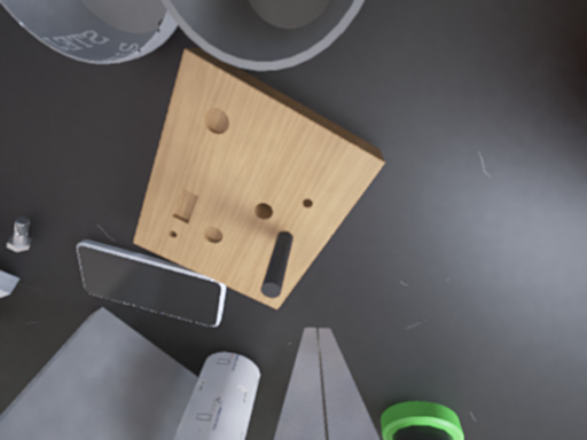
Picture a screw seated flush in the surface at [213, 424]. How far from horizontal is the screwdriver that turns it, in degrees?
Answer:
0
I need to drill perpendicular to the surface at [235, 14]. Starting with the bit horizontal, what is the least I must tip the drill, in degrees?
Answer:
10
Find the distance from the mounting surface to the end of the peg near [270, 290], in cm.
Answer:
5.6
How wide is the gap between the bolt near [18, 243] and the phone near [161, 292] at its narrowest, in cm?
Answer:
4.5
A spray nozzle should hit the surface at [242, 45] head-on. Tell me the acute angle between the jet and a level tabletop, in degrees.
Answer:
10
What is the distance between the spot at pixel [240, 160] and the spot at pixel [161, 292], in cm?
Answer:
17.9
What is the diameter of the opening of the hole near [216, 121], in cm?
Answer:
1.6
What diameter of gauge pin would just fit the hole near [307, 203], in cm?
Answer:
0.8
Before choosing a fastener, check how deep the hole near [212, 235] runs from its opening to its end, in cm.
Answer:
0.5
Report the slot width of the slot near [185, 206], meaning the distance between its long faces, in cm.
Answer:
1.3
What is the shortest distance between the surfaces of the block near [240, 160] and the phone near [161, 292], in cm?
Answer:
1.7
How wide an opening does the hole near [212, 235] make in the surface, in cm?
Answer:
1.6
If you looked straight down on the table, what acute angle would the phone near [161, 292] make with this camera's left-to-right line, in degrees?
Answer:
14
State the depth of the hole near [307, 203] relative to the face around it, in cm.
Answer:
1.2
